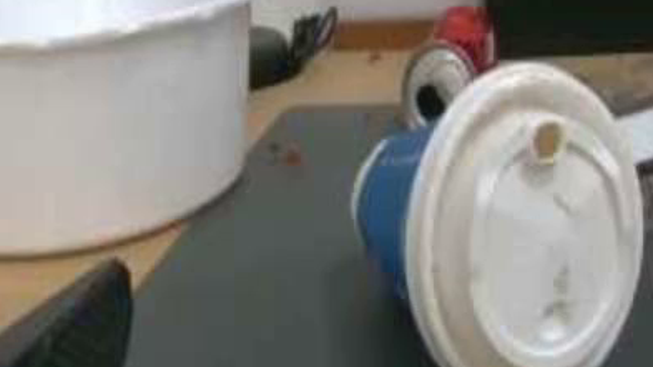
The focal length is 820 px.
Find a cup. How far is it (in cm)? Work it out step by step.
Position in the image: (500, 229)
Opposite edges: (413, 310), (633, 165)
Apparent size = sqrt((633 - 413)^2 + (310 - 165)^2) = 263 px
Real size: about 8.6 cm
Depth = focal length * real size / apparent size = 820 * 8.6 / 263 = 26.8 cm
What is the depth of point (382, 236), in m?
0.322
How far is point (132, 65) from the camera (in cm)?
40.2
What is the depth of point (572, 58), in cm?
74.9
